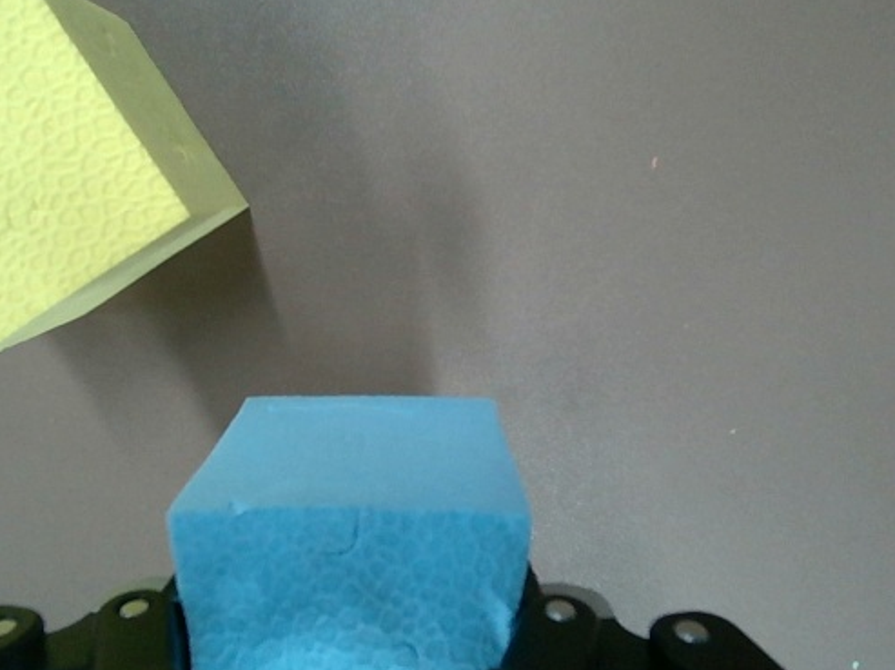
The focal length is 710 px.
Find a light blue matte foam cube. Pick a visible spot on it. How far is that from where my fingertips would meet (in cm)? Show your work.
Where the fingertips would meet: pixel (364, 571), depth ≈ 16.4 cm
Light blue matte foam cube: pixel (349, 532), depth ≈ 11.4 cm
Forward = object depth - fingertip depth = 11.4 - 16.4 = -5.0 cm
Right of the fingertips ≈ 0.1 cm
Down from the fingertips ≈ -2.6 cm
Straight-line distance = sqrt(forward^2 + right^2 + down^2) = sqrt((-5.0)^2 + 0.1^2 + (-2.6)^2) = 5.6 cm
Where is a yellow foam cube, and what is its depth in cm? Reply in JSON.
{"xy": [17, 162], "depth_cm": 14.2}
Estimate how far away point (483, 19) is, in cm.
19.9
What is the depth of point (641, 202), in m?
0.210
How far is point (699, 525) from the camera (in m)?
0.229
